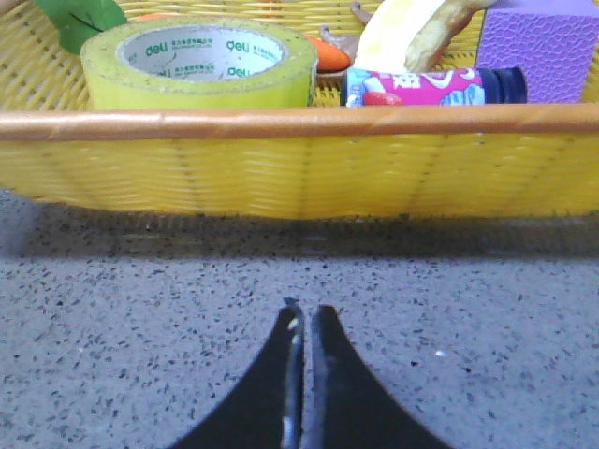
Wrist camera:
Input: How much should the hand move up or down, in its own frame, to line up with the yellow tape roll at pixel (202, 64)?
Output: The gripper's vertical error to the yellow tape roll at pixel (202, 64), expressed in its own frame, is 59 mm up.
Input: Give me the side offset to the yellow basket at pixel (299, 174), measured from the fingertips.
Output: Approximately 1 mm left.
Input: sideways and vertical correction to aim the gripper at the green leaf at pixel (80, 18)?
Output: 136 mm left and 84 mm up should do it.
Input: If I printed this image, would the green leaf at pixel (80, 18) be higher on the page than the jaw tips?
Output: Yes.
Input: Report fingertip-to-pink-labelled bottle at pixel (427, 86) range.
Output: approx 140 mm
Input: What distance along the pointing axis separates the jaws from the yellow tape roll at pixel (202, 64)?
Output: 184 mm ahead.
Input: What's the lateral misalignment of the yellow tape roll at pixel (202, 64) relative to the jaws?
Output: About 57 mm left.
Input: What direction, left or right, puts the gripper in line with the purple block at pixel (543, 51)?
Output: Going by the photo, right.
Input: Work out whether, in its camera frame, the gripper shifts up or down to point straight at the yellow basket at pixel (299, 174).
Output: I'd say up.
